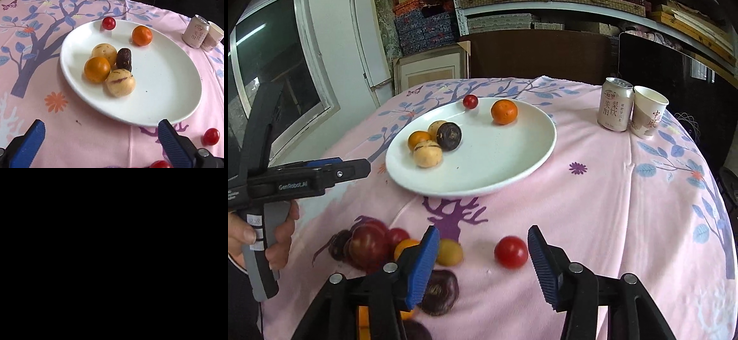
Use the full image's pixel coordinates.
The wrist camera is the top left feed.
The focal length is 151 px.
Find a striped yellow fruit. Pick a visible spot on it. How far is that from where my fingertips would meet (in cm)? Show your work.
Where the fingertips would meet: at (100, 120), depth ≈ 13.1 cm
Striped yellow fruit: at (121, 83), depth ≈ 19.9 cm
Ahead = object depth - fingertip depth = 19.9 - 13.1 = 6.8 cm
Right of the fingertips ≈ 2.7 cm
Down from the fingertips ≈ -3.2 cm
Distance = sqrt(ahead^2 + right^2 + down^2) = sqrt(6.8^2 + 2.7^2 + (-3.2)^2) = 8.0 cm
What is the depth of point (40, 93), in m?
0.206
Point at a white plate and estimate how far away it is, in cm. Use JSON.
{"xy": [164, 96], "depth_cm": 23.3}
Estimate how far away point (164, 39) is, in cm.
31.6
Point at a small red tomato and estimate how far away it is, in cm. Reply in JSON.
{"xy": [108, 23], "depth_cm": 29.4}
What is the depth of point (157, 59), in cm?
29.8
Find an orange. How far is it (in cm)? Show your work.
Pixel: (97, 69)
Edge pixels: (83, 70), (110, 70)
Size in the image = 110 - 83 = 27 px
True size ≈ 3.7 cm
Depth = focal length * true size / size in the image = 151 * 3.7 / 27 = 20.7 cm
